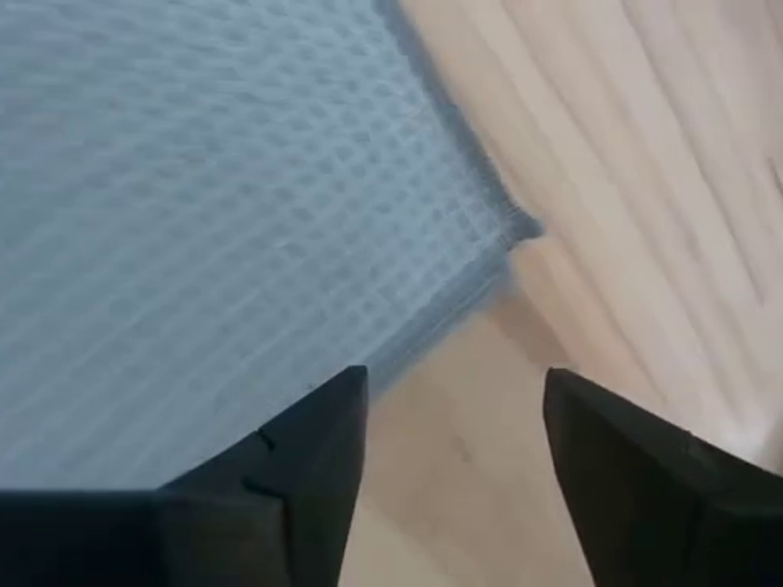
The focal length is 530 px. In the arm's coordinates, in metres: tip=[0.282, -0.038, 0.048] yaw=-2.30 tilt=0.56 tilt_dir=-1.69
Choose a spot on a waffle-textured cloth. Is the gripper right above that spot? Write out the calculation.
Waffle-textured cloth: at (211, 219)
Spot straight below the gripper: (367, 348)
Gap right in the picture ≈ -0.044 m
Gap up in the picture ≈ 0.037 m
Picture right, in the arm's axes = (cos(yaw), sin(yaw)) = (cos(-2.30), sin(-2.30)) = (-0.666, -0.746)
Picture up, in the arm's axes = (-sin(yaw), cos(yaw)) = (0.746, -0.666)
Move = gap right × picture right + gap up × picture up = -0.044 × (-0.666, -0.746) + 0.037 × (0.746, -0.666) = (0.057, 0.008) m
Goal = tip + move = (0.282, -0.038) + (0.057, 0.008) = (0.339, -0.030) m
Length of the move = √(0.057² + 0.008²) = 0.058 m
Lined up (within 0.02 m)? 0.058 ≥ 0.02, so no
